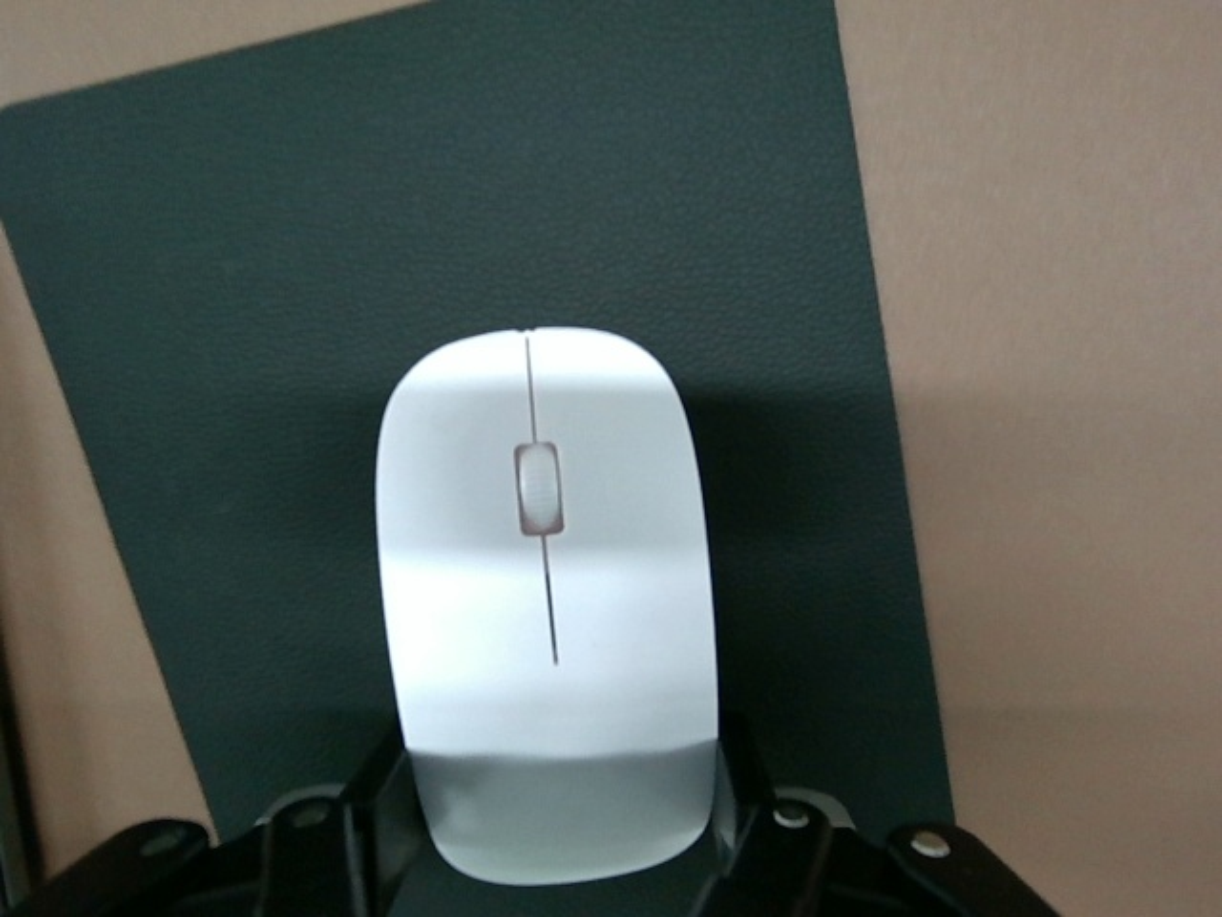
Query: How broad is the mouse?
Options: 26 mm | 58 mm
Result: 58 mm
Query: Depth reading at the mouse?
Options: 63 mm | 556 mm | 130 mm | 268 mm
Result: 130 mm
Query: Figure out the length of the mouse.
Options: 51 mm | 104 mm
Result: 104 mm
